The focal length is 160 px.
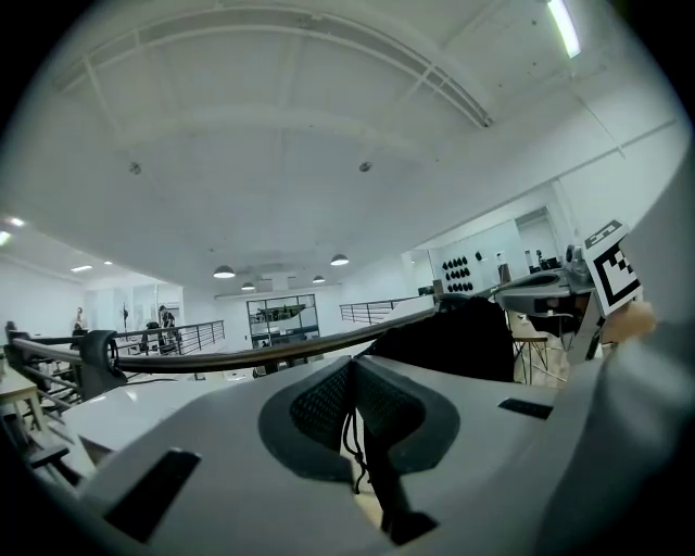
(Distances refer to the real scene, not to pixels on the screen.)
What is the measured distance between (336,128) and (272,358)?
277.2 centimetres

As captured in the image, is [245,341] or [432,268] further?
[245,341]

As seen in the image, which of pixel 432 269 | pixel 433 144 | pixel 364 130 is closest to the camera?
pixel 364 130

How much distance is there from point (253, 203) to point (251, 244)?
1621mm

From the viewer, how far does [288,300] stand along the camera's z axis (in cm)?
693.4

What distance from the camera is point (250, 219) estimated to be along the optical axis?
3.267 metres

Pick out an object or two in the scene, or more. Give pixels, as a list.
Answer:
- thin black drawstring (349, 429)
- bag (445, 339)

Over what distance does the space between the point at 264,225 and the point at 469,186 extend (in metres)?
4.281

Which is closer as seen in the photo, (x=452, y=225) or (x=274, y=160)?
(x=274, y=160)

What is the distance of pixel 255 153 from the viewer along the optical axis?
76.43 inches

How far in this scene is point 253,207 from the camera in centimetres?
297.9

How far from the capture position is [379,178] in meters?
3.026

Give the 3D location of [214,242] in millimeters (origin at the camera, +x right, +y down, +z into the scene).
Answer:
(-3475, -883, 3479)

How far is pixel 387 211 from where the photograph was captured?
154.72 inches

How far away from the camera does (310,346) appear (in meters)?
0.722

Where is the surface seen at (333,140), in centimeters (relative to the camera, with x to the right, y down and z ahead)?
(-23.8, -206.7, 205.7)

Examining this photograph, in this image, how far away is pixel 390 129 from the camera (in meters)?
1.980

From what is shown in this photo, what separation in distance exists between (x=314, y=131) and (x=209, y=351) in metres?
6.675
